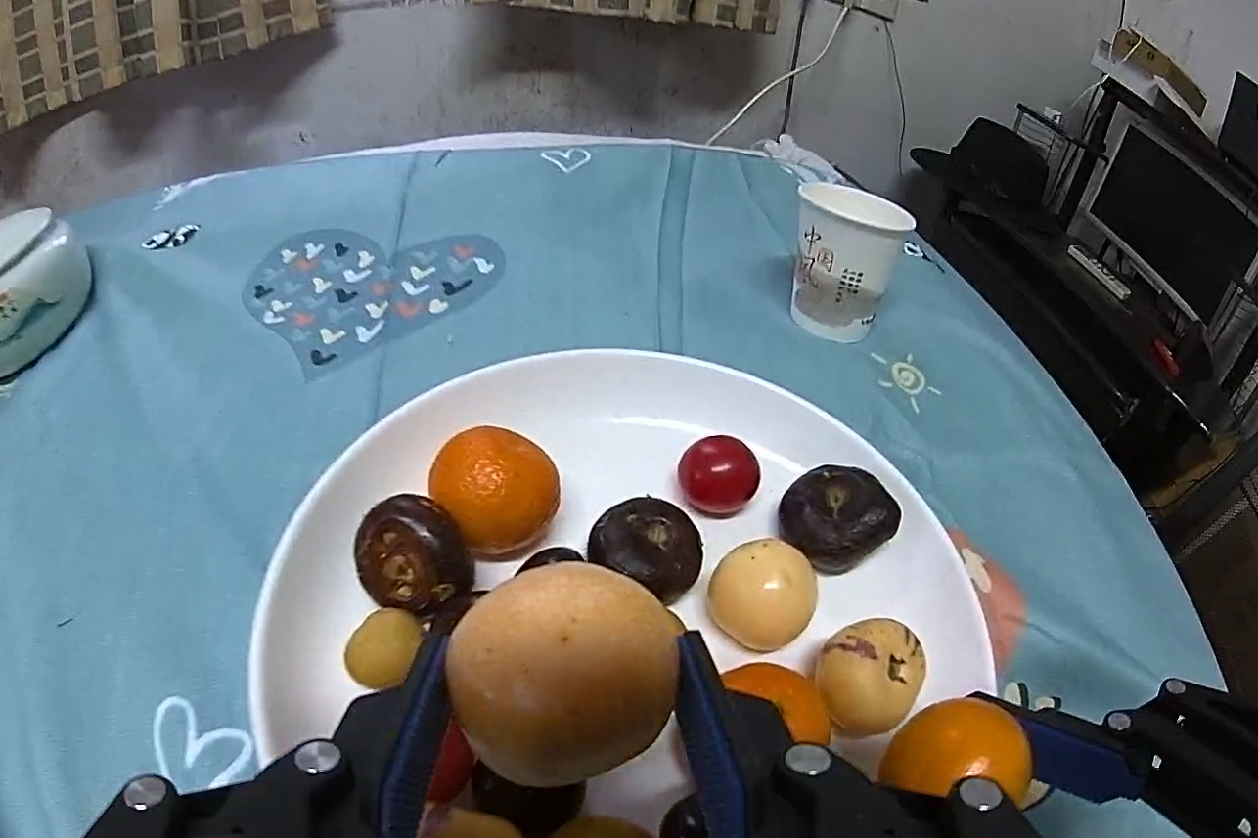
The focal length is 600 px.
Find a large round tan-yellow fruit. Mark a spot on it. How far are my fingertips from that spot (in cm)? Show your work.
Where the fingertips would meet: at (559, 647), depth ≈ 13.1 cm
Large round tan-yellow fruit: at (562, 666), depth ≈ 9.8 cm
Forward = object depth − fingertip depth = 9.8 − 13.1 = -3.3 cm
Right of the fingertips ≈ 0.1 cm
Down from the fingertips ≈ -0.5 cm
Straight-line distance = √(forward² + right² + down²) = √((-3.3)² + 0.1² + (-0.5)²) = 3.3 cm
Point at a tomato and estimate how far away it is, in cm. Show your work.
Location: (720, 472)
Edge pixels: (690, 446), (746, 503)
Size in pixels = √((746 − 690)² + (503 − 446)²) = 80 px
Real size ≈ 3.2 cm
Distance from the camera = focal length × real size / size in pixels = 600 × 3.2 / 80 = 24.0 cm
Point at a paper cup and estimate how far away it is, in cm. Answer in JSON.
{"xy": [851, 234], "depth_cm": 27.7}
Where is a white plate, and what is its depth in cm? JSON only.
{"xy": [617, 419], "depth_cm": 25.7}
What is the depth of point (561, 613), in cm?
10.4
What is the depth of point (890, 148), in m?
0.95
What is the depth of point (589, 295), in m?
0.34
